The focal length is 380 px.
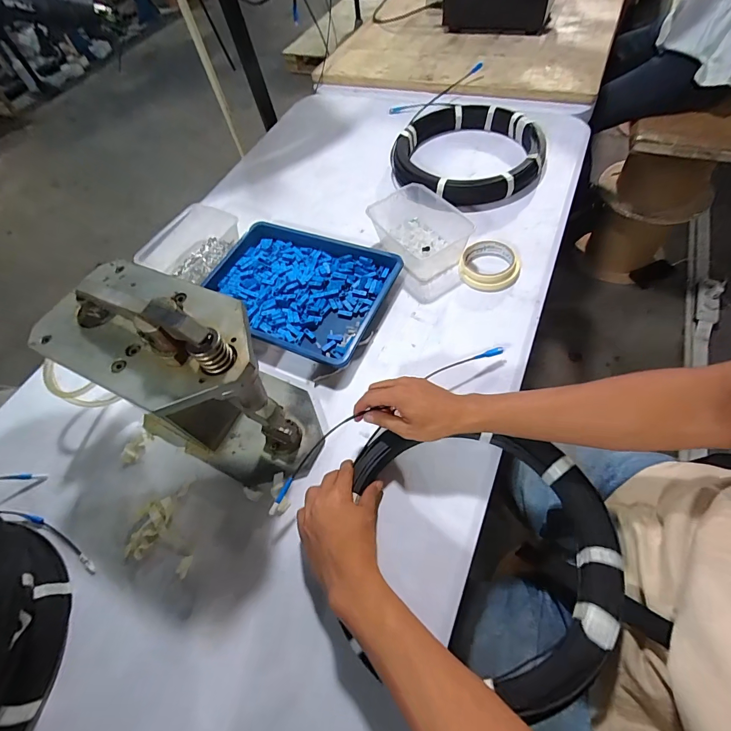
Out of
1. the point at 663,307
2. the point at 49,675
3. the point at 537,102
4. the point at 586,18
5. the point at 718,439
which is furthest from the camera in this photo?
the point at 663,307

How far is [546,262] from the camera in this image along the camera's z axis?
64.6cm

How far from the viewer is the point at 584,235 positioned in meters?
1.51

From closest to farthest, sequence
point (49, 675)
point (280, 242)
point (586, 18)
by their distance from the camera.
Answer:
point (49, 675)
point (280, 242)
point (586, 18)

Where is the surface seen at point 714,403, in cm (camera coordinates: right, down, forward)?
(30.5, 3.3, 33.1)

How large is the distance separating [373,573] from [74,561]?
39.9 centimetres

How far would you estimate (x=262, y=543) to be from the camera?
0.47 metres

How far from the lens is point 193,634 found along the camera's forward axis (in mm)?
429

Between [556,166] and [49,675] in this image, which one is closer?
[49,675]

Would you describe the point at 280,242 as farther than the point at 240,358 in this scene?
Yes

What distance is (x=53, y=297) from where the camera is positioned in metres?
1.96

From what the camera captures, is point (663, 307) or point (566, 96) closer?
point (566, 96)

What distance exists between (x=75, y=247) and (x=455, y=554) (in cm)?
246.1

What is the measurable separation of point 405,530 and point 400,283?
402mm

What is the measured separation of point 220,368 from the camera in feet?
1.14

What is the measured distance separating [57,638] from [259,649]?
9.23 inches

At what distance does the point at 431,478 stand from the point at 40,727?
0.50m

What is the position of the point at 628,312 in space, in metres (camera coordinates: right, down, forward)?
(0.958, -0.194, 1.380)

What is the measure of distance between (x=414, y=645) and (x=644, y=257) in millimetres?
1627

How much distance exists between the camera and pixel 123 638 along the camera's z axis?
43.4cm

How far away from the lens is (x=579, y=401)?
1.278ft

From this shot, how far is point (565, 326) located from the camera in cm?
137.4

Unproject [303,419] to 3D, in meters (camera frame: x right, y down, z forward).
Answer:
(-0.088, 0.078, 0.542)
